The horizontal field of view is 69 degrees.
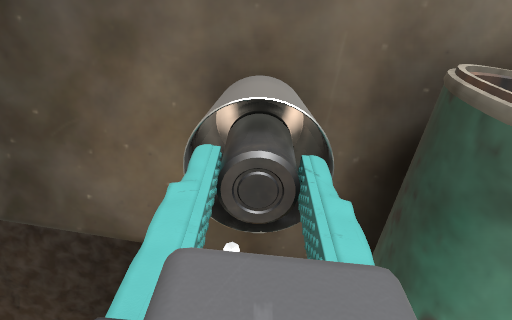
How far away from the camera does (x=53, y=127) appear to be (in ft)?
0.778

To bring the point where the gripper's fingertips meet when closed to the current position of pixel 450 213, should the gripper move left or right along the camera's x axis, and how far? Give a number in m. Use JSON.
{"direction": "right", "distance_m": 0.066}

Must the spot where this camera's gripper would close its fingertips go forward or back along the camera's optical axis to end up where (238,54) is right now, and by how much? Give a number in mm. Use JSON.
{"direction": "forward", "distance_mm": 47}

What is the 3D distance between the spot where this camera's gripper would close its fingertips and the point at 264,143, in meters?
0.016

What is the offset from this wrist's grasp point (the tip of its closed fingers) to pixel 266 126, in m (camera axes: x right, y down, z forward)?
(0.003, -0.019, 0.007)

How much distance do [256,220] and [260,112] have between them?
6.1 centimetres

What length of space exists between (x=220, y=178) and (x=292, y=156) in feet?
0.111

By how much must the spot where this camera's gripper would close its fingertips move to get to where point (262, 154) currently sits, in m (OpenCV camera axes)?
(0.001, -0.005, -0.020)

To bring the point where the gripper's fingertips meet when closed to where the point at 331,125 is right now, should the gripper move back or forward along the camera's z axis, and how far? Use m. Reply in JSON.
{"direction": "forward", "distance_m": 0.064}

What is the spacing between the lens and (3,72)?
22.3cm

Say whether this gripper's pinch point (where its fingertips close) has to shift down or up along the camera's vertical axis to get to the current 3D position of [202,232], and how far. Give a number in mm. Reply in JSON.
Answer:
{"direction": "down", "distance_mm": 19}

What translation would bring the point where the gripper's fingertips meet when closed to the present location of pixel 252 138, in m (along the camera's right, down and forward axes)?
(-0.003, -0.012, -0.007)

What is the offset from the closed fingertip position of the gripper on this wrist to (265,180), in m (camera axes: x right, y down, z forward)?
(0.002, 0.005, -0.016)

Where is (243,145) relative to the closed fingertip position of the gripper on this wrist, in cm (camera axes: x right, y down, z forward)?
(-0.7, -0.9, -1.2)

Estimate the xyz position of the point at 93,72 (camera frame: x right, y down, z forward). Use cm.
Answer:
(-9.6, -5.2, 22.2)

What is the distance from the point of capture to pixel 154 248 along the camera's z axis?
0.097 metres

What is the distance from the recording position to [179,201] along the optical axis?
0.118 meters

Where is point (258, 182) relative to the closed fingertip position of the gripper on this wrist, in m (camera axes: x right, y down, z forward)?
(0.000, 0.006, -0.016)

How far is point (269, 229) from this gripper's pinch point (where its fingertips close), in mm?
35

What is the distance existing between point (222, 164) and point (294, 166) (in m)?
0.030
